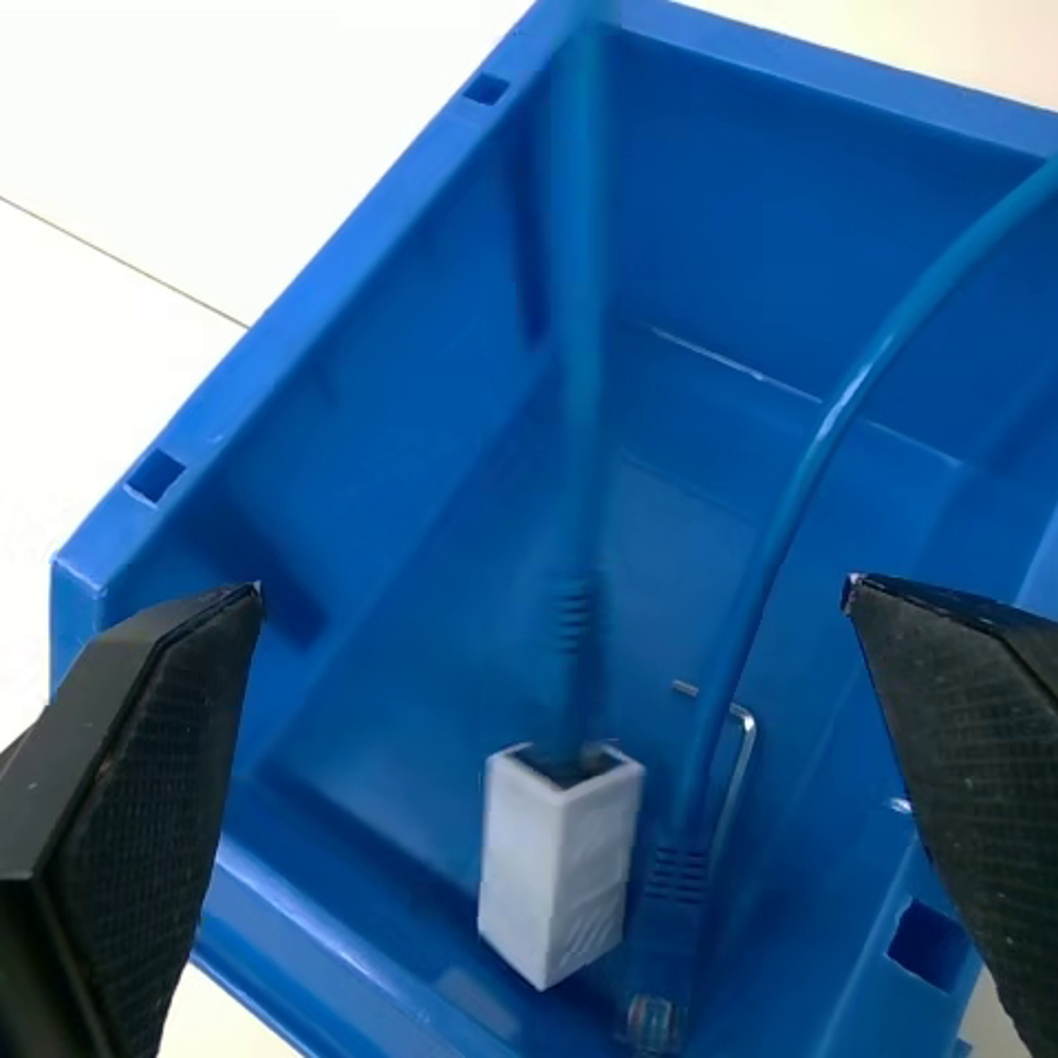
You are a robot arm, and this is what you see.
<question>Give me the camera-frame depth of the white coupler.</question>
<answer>5.8 inches</answer>
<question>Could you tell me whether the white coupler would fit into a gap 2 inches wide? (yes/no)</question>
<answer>Yes</answer>
